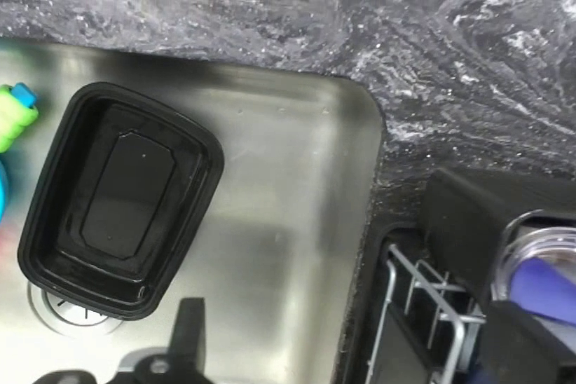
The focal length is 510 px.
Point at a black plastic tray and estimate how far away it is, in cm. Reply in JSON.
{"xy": [136, 160], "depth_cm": 53.6}
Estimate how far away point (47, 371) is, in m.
0.628
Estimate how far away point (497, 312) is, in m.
0.152
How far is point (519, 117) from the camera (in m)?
0.380
